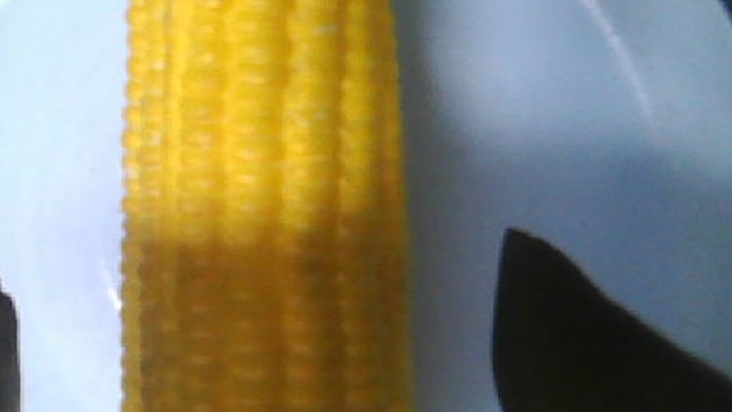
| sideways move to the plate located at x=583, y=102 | right by 5.7 centimeters |
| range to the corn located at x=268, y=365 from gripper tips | 1.1 centimeters |
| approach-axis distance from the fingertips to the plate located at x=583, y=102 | 4.3 centimeters |
